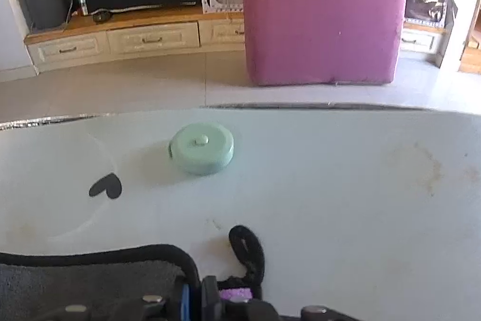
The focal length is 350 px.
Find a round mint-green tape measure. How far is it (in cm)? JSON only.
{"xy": [202, 154], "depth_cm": 26.9}
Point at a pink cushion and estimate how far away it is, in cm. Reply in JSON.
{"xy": [323, 9], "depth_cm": 127.9}
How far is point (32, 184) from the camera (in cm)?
28.4
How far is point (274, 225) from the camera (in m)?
0.24
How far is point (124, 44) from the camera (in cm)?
172.0
